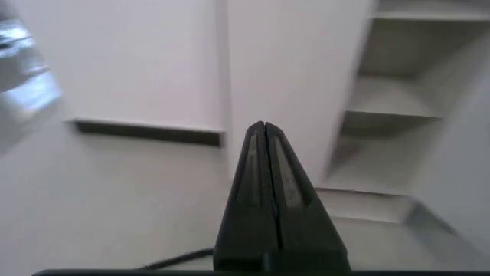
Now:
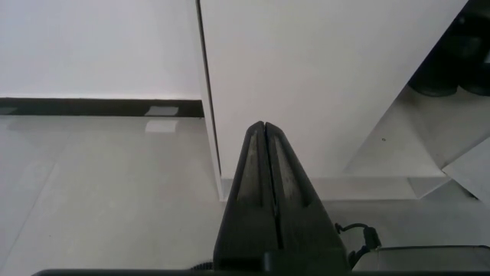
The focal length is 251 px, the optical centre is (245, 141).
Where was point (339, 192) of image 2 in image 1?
[328, 209]
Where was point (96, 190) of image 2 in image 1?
[139, 188]
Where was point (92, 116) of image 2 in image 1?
[144, 139]
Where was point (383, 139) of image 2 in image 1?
[361, 164]
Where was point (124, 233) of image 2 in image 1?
[154, 219]
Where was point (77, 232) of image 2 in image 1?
[121, 215]
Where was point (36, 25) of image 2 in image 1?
[125, 74]
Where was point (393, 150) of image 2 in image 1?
[368, 172]
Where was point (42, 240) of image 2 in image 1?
[97, 217]
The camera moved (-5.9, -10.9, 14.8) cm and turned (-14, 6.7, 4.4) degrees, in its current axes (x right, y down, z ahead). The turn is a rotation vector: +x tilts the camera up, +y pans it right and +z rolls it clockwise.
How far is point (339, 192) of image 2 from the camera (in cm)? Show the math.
Match in image 1: (328, 209)
Lens distortion: small
Without the rotation = (328, 209) rotated by (14, -6.7, -4.4) degrees = (297, 140)
Parallax in y = 140 - 192 = -52 px
Pixels from centre = 140 - 141 = -1 px
Depth = (focal length * move down - pixels from centre * move ahead) / parallax = (251 * (-10.9) - (-1) * 14.8) / (-52) = (-2735.9 - (-14.8)) / (-52) = -2721.1 / (-52) = 52.3 cm
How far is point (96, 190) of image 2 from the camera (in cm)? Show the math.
Match in image 1: (139, 188)
Lens distortion: small
Without the rotation = (139, 188) rotated by (14, -6.7, -4.4) degrees = (107, 136)
Parallax in y = 136 - 190 = -54 px
Pixels from centre = 136 - 141 = -5 px
Depth = (focal length * move down - pixels from centre * move ahead) / parallax = (251 * (-10.9) - (-5) * 14.8) / (-54) = (-2735.9 - (-74)) / (-54) = -2661.9 / (-54) = 49.3 cm
